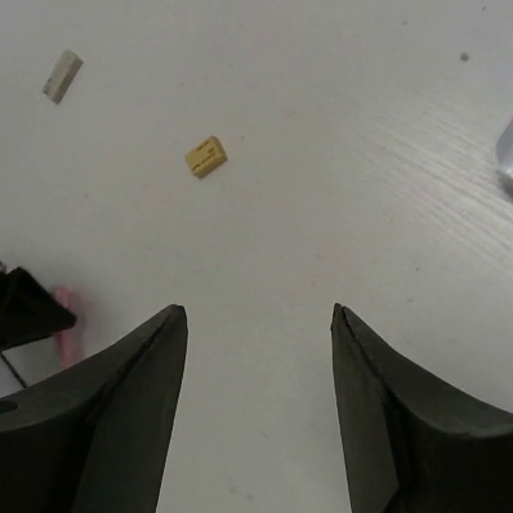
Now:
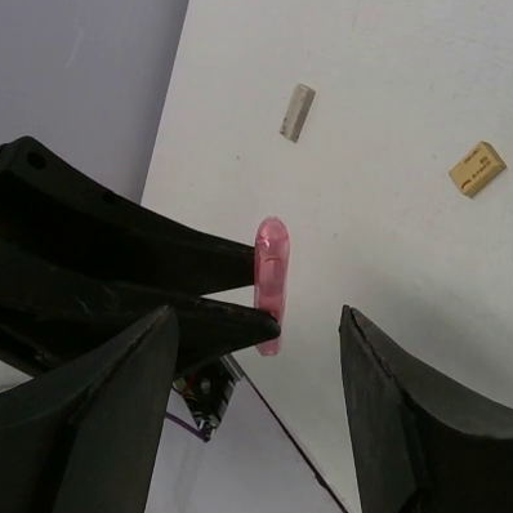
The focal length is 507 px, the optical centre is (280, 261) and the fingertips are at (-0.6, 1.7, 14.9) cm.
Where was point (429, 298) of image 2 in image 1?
[160, 255]
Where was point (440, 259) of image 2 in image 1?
[171, 225]
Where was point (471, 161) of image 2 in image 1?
[202, 150]
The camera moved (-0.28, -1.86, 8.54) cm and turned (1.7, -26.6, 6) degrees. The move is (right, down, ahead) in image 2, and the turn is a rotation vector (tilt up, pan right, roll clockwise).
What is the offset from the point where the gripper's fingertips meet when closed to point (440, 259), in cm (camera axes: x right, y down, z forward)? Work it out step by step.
Same point in image 1: (171, 225)
Lens distortion: small
Without the rotation = (171, 225) rotated by (-1.7, 26.6, -6) degrees = (408, 239)
Parallax in x = 408 - 440 = -32 px
Pixels from centre = 408 - 280 = 128 px
Depth = (focal length · move right - pixels from centre · move ahead) / parallax = (507 · (-0.28) - 128 · 8.54) / (-32) = (-141.96 - 1093.12) / (-32) = -1235.08 / (-32) = 38.6 cm
Right of the camera = (x - centre x) · depth / focal length = (440 - 280) · 38.6 / 507 = 12.2 cm
Down from the camera = (y - centre y) · depth / focal length = (259 - 261) · 38.6 / 507 = -0.2 cm
Offset = (right, down, depth) - fingertips = (12.2, -0.2, 38.6) - (-0.6, 1.7, 14.9) = (12.8, -1.9, 23.7) cm
Between the fingers? no
